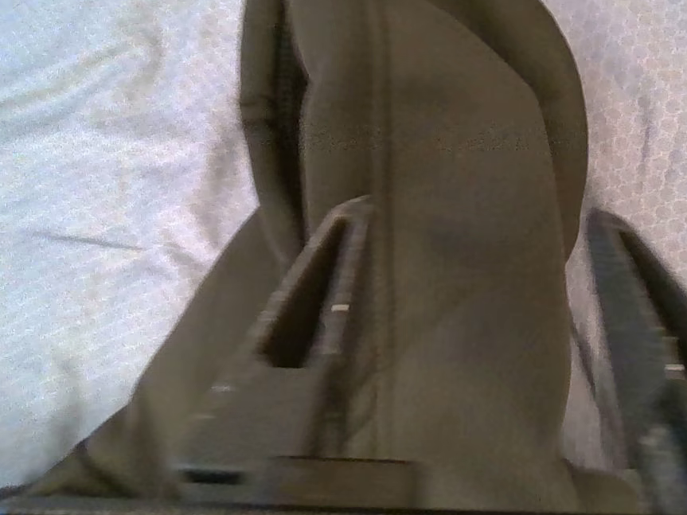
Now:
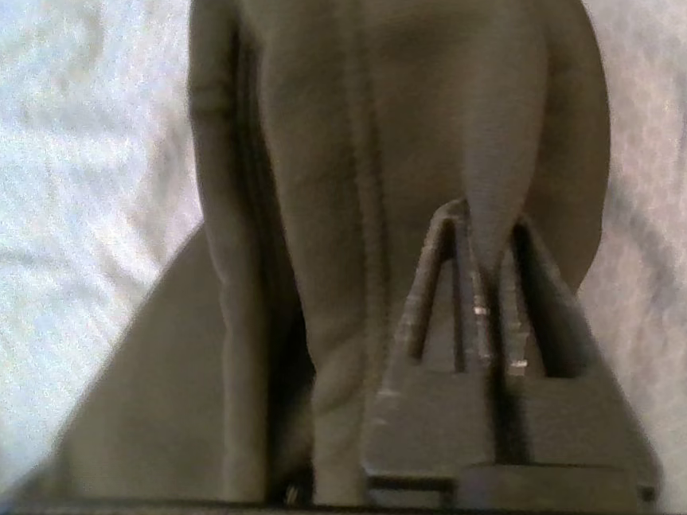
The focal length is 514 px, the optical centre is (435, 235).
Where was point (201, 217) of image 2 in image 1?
[250, 209]
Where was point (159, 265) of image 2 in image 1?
[217, 248]
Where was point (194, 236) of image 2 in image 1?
[246, 225]
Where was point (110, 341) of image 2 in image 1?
[177, 311]
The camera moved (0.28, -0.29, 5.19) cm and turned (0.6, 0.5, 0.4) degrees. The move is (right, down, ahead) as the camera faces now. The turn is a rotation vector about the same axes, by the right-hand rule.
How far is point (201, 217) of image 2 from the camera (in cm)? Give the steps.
Match in image 1: (250, 209)
Lens distortion: small
Corrected for the turn = (250, 209) rotated by (-0.6, -0.5, -0.4) degrees = (245, 216)
Parallax in x = 245 - 201 = 44 px
Pixels from centre = 245 - 435 = -190 px
Depth = (focal length · move right - pixels from centre · move ahead) / parallax = (514 · 0.28 - (-190) · 5.19) / 44 = (143.92 - (-986.1)) / 44 = 1130.02 / 44 = 25.7 cm
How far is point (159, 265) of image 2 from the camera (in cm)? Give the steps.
Match in image 1: (217, 248)
Lens distortion: small
Corrected for the turn = (217, 248) rotated by (-0.6, -0.5, -0.4) degrees = (212, 255)
Parallax in x = 212 - 159 = 53 px
Pixels from centre = 212 - 435 = -223 px
Depth = (focal length · move right - pixels from centre · move ahead) / parallax = (514 · 0.28 - (-223) · 5.19) / 53 = (143.92 - (-1157.37)) / 53 = 1301.29 / 53 = 24.6 cm
